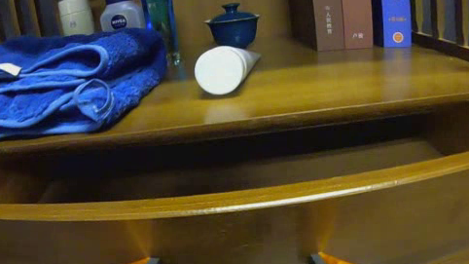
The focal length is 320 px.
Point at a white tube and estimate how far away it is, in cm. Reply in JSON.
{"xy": [225, 70], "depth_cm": 23.2}
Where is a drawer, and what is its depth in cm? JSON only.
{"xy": [283, 231], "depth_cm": 13.1}
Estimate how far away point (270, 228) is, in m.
0.130
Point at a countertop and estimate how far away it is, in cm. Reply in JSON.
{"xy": [342, 89], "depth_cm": 22.5}
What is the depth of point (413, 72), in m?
0.246
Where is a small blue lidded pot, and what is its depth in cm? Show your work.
Pixel: (234, 25)
Opposite edges: (207, 21), (256, 28)
Span in pixels = sqrt((256 - 207)^2 + (28 - 21)^2) = 49 px
Actual span ≈ 6.3 cm
Depth = focal length * actual span / span in pixels = 320 * 6.3 / 49 = 41.1 cm
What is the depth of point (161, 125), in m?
0.206
